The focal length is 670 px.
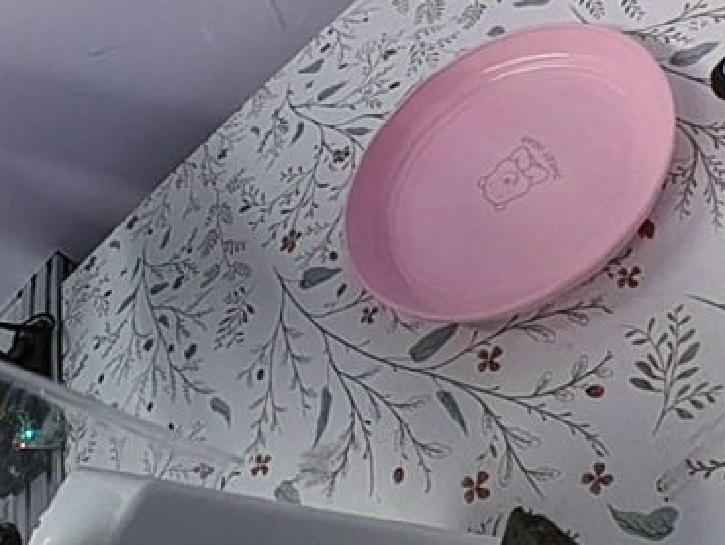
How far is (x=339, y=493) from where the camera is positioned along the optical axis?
0.32m

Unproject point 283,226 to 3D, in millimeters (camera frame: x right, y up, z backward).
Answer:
(-57, 33, -478)

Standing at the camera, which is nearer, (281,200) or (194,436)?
(194,436)

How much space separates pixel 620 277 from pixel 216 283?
297mm

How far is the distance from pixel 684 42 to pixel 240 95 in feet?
1.61

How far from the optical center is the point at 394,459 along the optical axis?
315 millimetres

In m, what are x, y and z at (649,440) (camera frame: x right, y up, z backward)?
(0.116, -0.067, -0.247)

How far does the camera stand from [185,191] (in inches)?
23.83

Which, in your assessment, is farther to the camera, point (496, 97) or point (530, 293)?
point (496, 97)

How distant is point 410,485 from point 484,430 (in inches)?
1.68

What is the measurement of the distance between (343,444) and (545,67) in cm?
24.5

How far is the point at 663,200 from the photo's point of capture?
0.30m

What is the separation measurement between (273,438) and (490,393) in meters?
0.13

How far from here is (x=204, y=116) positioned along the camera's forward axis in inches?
27.66

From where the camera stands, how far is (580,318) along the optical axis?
297 millimetres

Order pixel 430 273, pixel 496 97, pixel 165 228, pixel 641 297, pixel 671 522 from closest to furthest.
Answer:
pixel 671 522, pixel 641 297, pixel 430 273, pixel 496 97, pixel 165 228

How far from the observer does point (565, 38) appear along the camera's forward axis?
36.8 centimetres

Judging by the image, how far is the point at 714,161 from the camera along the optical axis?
0.29m

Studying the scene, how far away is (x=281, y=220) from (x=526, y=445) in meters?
0.27

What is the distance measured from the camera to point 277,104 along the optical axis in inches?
23.24

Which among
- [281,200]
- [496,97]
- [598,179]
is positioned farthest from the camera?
[281,200]

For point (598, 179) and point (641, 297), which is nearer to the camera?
point (641, 297)

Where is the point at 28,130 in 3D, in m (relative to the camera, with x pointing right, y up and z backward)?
(-0.349, 0.148, -0.629)
